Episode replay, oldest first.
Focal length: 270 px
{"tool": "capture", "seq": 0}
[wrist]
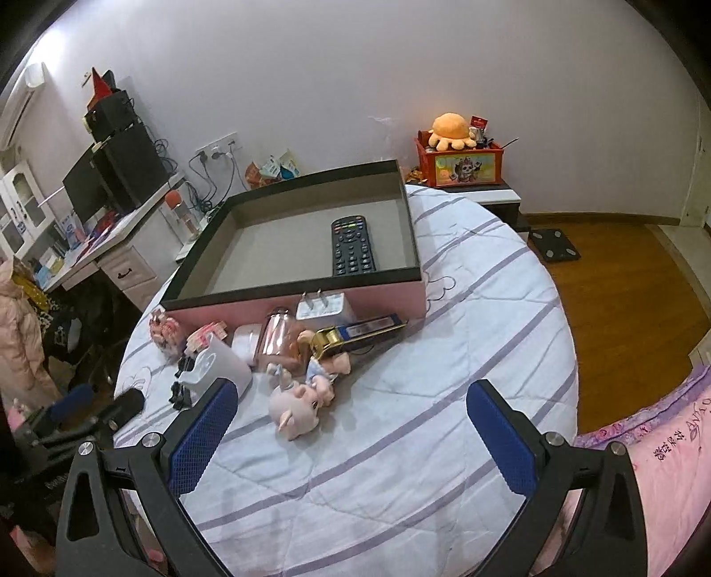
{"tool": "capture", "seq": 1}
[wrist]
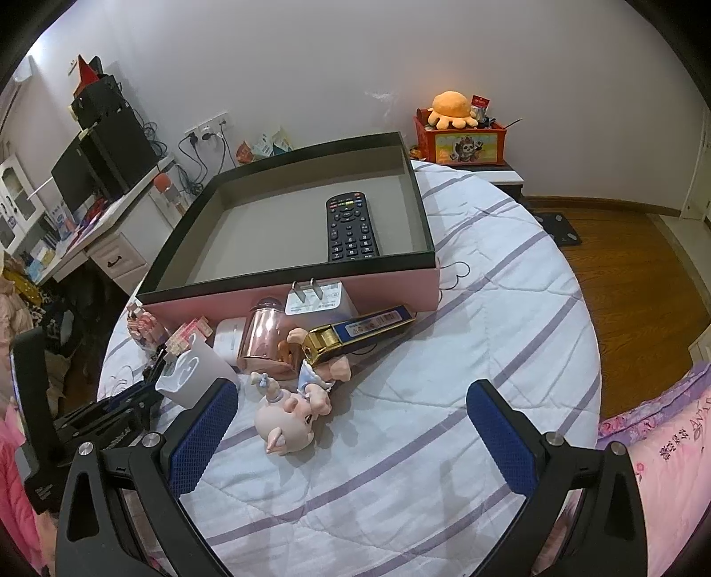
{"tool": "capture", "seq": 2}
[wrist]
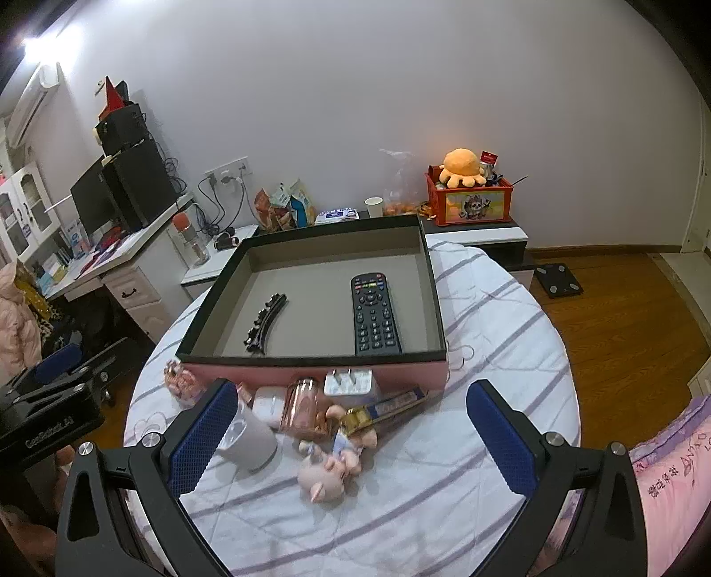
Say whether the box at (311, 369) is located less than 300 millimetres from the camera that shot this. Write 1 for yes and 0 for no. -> 1
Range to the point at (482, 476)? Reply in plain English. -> The camera sees the point at (482, 476) at a depth of 170 millimetres.
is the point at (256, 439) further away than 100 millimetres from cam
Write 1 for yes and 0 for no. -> 1
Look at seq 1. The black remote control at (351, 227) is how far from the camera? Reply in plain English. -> Seen from the camera, the black remote control at (351, 227) lies at a depth of 256 millimetres.
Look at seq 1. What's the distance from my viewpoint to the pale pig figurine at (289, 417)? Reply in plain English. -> Seen from the camera, the pale pig figurine at (289, 417) lies at a depth of 145 millimetres.
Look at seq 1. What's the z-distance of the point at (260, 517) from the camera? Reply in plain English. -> The estimated depth of the point at (260, 517) from the camera is 135 millimetres.
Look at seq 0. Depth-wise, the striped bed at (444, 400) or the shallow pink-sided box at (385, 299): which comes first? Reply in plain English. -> Of the shallow pink-sided box at (385, 299) and the striped bed at (444, 400), the one nearer the lens is the striped bed.
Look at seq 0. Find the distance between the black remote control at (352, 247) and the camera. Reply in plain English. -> The black remote control at (352, 247) sits 297 millimetres from the camera.
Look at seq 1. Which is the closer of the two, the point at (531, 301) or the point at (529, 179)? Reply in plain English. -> Comparing the point at (531, 301) and the point at (529, 179), the smaller distance from the camera belongs to the point at (531, 301).
